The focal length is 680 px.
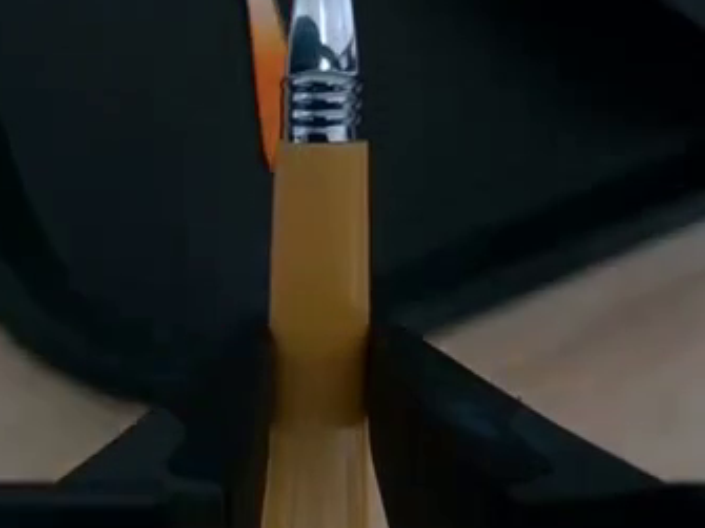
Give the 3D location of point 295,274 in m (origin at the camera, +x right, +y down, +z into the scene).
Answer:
(-0.008, 0.001, 0.098)

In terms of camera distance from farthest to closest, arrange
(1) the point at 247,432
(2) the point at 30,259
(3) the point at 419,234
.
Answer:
(3) the point at 419,234, (2) the point at 30,259, (1) the point at 247,432

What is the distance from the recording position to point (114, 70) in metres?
0.178

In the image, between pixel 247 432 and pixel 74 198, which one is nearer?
pixel 247 432

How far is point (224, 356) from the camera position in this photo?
8.7cm

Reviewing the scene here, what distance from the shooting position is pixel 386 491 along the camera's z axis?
92 mm

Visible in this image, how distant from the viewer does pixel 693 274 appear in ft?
0.820

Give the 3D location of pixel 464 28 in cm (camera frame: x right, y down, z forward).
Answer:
(3.5, -7.5, 22.0)

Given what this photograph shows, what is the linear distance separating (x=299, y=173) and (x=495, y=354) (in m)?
0.135

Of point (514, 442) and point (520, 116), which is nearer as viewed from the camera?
point (514, 442)

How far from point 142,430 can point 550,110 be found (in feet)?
0.640

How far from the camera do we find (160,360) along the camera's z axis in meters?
0.177

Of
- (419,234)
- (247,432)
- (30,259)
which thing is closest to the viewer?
(247,432)

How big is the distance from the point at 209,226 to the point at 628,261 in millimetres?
140

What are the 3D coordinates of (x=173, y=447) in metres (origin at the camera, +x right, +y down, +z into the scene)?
(-0.017, 0.017, 0.063)

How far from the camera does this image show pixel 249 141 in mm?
190

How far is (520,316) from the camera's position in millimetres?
223

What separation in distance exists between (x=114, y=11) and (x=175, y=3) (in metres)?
0.017

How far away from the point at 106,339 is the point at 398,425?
111 mm

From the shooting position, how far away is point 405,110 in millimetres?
208

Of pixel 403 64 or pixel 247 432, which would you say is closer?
pixel 247 432

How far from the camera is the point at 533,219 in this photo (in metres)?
0.220

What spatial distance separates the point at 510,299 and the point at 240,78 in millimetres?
104
